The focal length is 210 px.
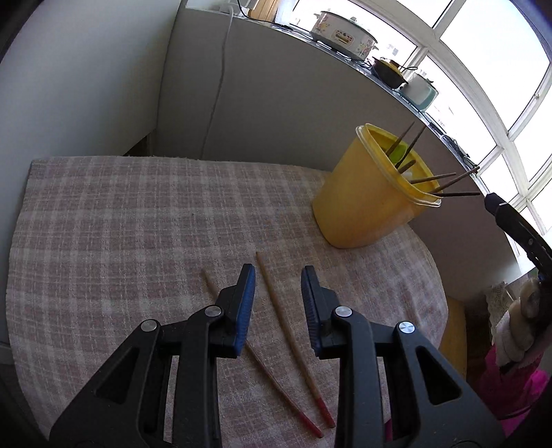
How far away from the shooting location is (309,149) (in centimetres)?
41.6

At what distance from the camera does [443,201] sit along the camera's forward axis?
41.3cm

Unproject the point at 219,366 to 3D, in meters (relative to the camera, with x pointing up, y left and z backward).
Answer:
(-0.127, 0.049, -0.145)

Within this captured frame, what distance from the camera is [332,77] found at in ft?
0.985

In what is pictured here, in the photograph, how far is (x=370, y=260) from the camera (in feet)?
0.962

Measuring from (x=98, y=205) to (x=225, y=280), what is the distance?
16.0cm

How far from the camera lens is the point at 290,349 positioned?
0.179m

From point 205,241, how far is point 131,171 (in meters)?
0.129

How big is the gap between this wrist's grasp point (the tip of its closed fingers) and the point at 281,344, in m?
0.099

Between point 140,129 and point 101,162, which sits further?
point 140,129

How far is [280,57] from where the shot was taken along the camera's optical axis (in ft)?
0.953

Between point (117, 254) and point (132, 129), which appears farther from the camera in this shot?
point (132, 129)

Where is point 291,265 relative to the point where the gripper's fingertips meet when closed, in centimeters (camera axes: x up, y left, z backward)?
(-1.8, -1.7, -10.5)

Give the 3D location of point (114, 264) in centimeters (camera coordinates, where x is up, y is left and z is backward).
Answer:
(-4.3, 14.9, -15.0)

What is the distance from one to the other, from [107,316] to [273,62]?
0.421 meters

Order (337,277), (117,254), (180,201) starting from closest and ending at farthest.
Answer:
(117,254), (180,201), (337,277)

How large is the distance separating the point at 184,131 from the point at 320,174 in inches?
12.84

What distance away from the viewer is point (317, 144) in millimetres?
404

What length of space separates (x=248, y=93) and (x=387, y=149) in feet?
0.875

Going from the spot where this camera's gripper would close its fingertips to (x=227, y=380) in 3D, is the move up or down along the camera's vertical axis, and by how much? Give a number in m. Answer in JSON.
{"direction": "down", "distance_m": 0.104}

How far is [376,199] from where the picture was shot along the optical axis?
19.9 cm

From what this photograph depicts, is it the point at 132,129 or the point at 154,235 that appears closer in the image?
the point at 154,235

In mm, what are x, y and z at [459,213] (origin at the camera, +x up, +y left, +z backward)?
(12, -501, -423)

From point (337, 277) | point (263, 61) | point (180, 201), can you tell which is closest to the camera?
point (180, 201)

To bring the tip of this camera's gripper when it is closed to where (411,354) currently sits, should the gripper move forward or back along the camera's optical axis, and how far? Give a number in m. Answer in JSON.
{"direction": "back", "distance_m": 0.082}

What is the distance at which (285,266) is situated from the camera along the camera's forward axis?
0.760 feet

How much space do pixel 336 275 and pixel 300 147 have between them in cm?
27.4
